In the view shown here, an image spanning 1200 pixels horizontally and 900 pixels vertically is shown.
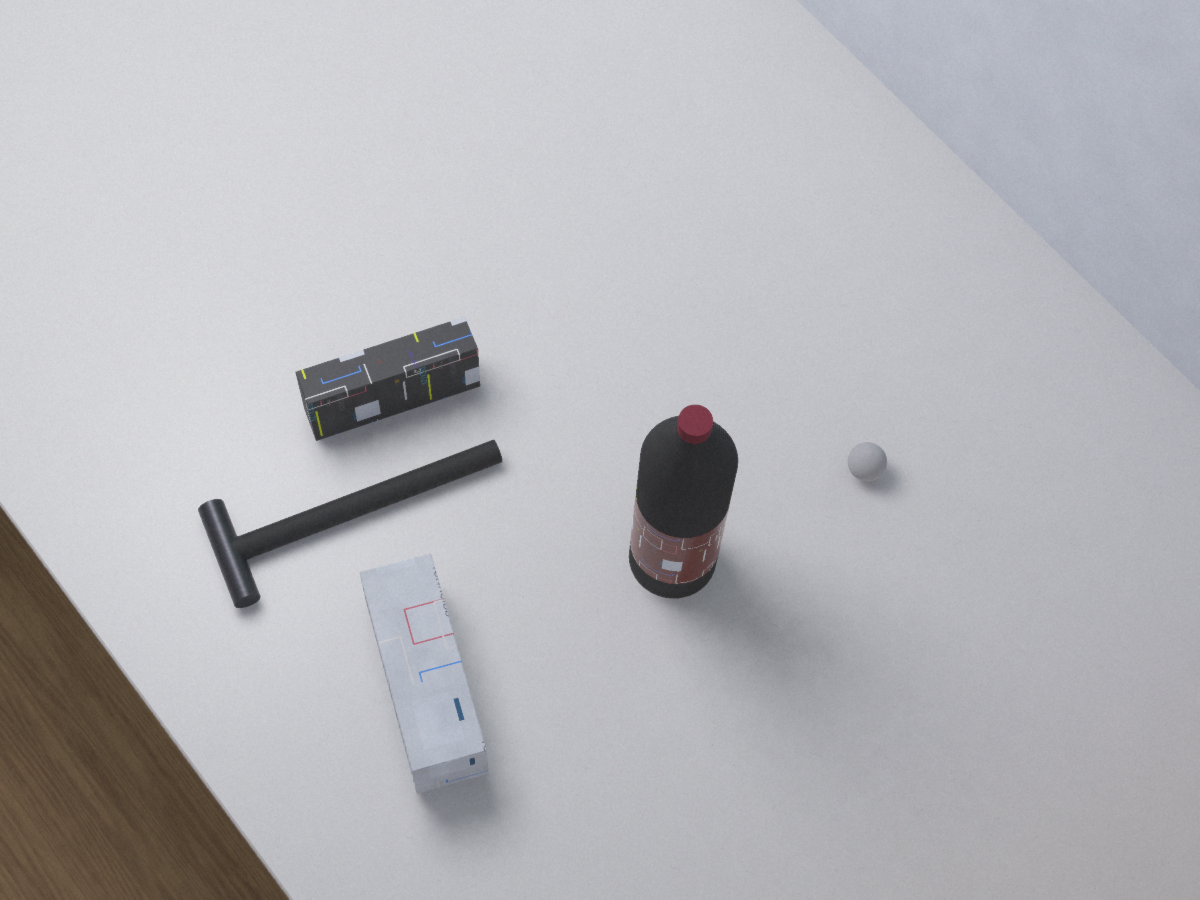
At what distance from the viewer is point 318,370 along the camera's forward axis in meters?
1.926

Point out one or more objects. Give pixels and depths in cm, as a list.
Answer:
- hammer [326, 516]: 192.4 cm
- bottle [681, 503]: 171.4 cm

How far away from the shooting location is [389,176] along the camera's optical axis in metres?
2.125

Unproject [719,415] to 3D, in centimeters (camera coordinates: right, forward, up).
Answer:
(12.4, 201.2, 3.6)

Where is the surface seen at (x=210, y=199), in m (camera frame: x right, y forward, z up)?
(-0.422, 2.105, 0.271)

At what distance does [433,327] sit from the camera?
1.951m

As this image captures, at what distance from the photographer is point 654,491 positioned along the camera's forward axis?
1721 mm

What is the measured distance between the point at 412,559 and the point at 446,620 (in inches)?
2.77

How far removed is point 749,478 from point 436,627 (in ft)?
1.217

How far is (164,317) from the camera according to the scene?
2042mm

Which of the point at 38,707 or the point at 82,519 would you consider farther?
the point at 38,707

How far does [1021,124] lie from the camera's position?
2.023 m

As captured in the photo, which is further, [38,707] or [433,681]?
[38,707]

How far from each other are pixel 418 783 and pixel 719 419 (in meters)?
0.494

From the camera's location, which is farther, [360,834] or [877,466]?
[877,466]

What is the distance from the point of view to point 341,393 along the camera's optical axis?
6.289 ft

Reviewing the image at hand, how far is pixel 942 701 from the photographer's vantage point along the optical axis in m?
1.887

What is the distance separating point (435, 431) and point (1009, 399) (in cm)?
59.8
